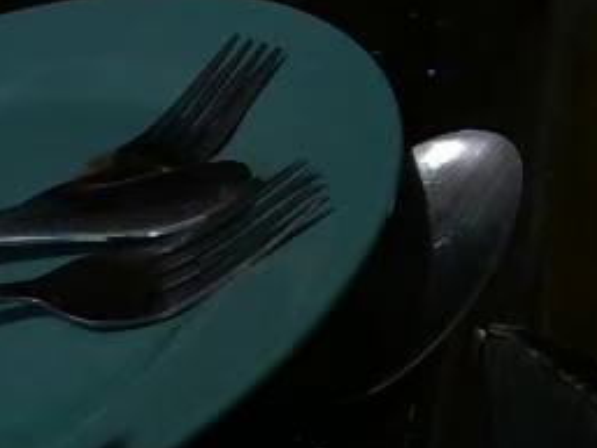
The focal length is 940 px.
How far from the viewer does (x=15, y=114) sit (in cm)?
26.3

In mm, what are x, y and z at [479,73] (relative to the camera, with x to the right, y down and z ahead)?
(47, -40, 258)

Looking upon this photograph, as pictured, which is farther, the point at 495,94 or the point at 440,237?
the point at 495,94

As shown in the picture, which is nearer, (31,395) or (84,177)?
(31,395)

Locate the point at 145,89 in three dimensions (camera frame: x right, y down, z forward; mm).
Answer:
(-42, -37, 253)

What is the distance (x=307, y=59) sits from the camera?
0.228m

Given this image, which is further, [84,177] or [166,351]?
[84,177]

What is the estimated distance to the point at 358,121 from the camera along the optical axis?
0.639 feet

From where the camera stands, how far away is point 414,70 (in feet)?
0.863

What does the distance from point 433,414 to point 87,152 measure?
0.395 ft

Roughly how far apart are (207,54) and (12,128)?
6.0 centimetres

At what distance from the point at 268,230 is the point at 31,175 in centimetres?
8.7

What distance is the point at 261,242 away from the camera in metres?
0.177

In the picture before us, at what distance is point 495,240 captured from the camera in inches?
6.67

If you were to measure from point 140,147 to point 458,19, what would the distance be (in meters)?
0.110

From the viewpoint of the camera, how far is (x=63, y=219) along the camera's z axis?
0.656 ft

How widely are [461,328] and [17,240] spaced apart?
9.4 centimetres

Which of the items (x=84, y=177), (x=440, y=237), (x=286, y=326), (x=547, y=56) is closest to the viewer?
(x=286, y=326)

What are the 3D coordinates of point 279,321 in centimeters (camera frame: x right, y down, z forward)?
(-0.3, 1.5, 14.9)

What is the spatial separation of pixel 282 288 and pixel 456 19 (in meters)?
0.152

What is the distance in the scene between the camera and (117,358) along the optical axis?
168 mm

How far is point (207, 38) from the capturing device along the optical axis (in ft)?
0.840

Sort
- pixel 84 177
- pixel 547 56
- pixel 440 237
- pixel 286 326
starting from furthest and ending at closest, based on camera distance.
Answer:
pixel 547 56, pixel 84 177, pixel 440 237, pixel 286 326
